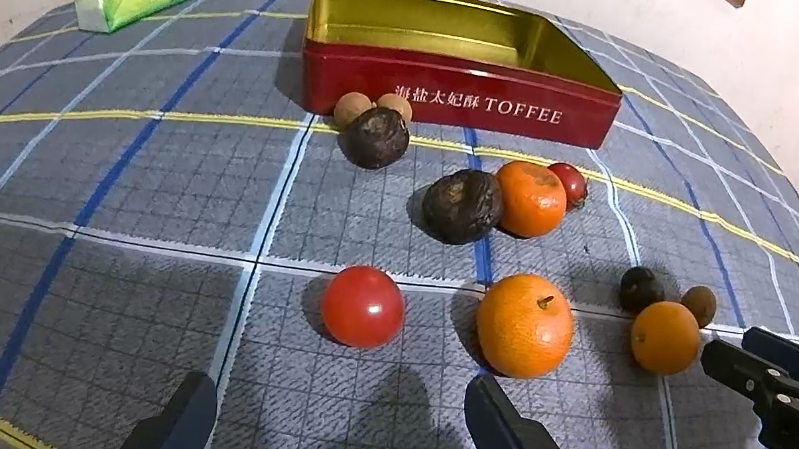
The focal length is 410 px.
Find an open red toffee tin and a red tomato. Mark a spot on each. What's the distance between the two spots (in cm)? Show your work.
Open red toffee tin: at (460, 86), depth: about 23.3 cm
Red tomato: at (362, 306), depth: about 14.3 cm
Offset in the image plane: about 14.5 cm
Depth offset = 23.3 - 14.3 = 9.0 cm
Total distance = sqrt(offset in the image plane^2 + depth offset^2) = sqrt(14.5^2 + 9.0^2) = 17.1 cm
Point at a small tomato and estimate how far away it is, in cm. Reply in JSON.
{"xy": [569, 184], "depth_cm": 19.8}
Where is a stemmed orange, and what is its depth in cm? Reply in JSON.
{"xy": [524, 325], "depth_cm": 13.5}
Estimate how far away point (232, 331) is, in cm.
16.0
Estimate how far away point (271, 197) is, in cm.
20.6
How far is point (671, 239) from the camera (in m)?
0.212
